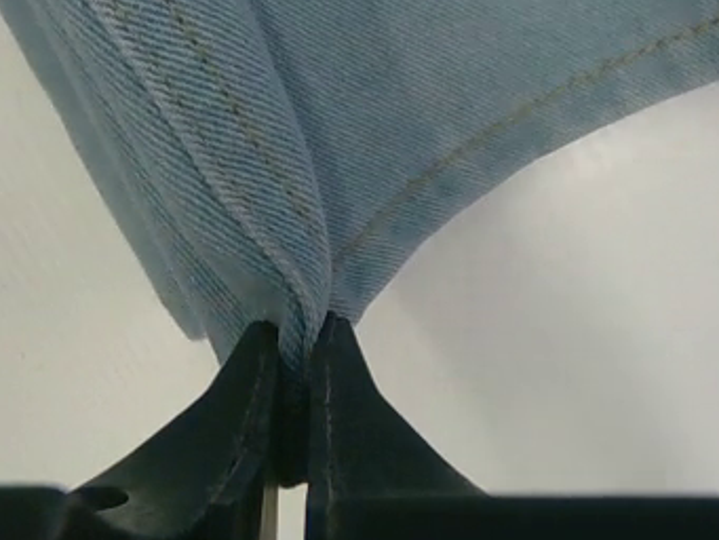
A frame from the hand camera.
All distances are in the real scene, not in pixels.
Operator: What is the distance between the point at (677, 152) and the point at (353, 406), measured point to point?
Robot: 14.2 centimeters.
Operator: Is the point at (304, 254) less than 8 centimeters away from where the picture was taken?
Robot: No.
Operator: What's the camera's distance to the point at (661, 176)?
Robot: 21.3 centimeters.
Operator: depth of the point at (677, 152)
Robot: 21.1 centimeters.
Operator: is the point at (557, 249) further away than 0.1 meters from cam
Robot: Yes.
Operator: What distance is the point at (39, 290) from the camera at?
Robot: 22.3 centimeters.
